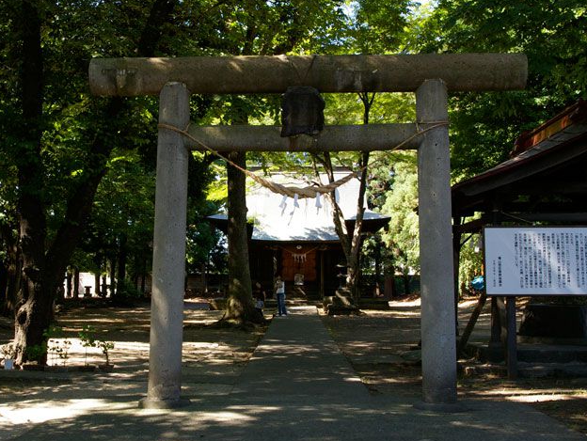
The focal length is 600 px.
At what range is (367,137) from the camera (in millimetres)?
7072

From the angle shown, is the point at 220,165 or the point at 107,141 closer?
the point at 107,141

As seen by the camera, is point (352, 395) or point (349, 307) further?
point (349, 307)

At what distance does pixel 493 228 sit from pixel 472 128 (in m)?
13.4

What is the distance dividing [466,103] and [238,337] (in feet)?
39.9

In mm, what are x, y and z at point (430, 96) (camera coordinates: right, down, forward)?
(1611, -1461, 7018)

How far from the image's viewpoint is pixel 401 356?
40.6 ft

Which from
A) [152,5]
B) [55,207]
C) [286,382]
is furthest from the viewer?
[55,207]

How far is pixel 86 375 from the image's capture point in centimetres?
961

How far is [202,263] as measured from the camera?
139ft

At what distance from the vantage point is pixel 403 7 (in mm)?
18620

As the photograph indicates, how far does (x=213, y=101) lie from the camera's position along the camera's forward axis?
15.7 m

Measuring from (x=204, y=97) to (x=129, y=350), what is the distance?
6.64 m

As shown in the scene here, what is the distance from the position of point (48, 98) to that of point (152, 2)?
289 cm

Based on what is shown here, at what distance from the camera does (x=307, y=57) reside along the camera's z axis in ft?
23.6

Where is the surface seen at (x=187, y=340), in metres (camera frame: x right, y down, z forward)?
(-2.71, 3.08, 15.25)

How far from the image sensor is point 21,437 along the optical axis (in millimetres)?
5509

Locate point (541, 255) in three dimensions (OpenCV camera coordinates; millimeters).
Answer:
(3720, 522, 8945)

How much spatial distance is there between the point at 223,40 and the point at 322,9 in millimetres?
2810

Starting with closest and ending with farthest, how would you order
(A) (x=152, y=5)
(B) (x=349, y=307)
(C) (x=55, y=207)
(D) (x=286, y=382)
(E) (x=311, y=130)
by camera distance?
(E) (x=311, y=130)
(D) (x=286, y=382)
(A) (x=152, y=5)
(C) (x=55, y=207)
(B) (x=349, y=307)

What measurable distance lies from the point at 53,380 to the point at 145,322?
42.7 ft

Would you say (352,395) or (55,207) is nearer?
(352,395)

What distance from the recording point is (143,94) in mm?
7280
